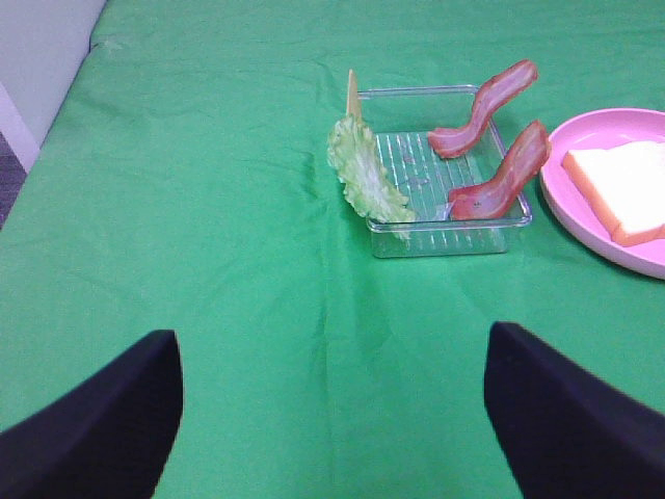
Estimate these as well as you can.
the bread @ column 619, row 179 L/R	right
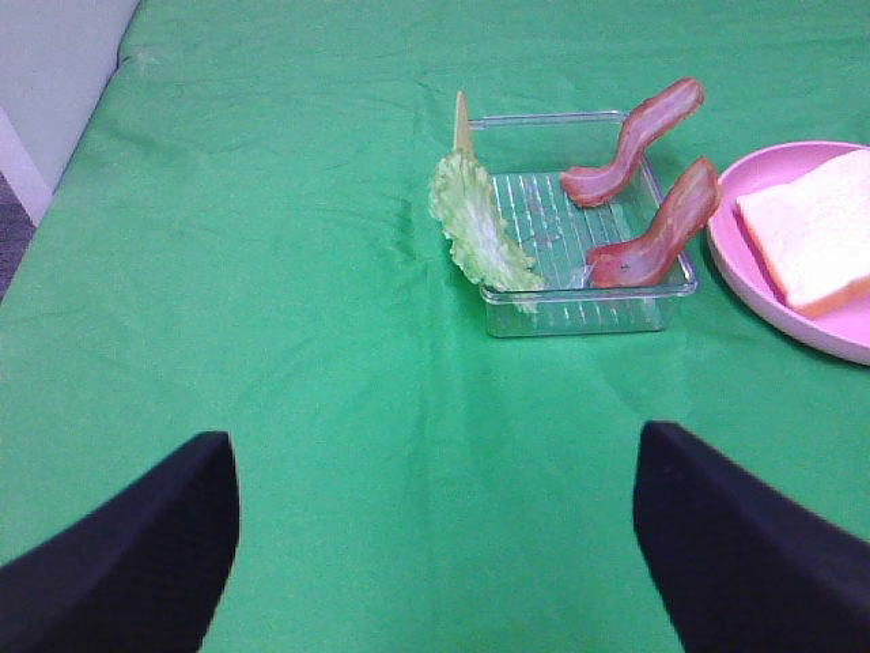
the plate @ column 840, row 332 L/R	right
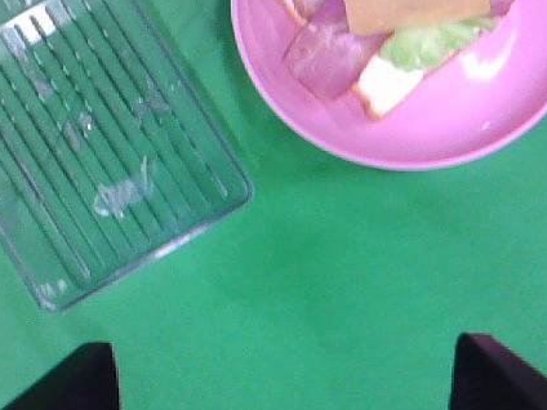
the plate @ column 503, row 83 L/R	right
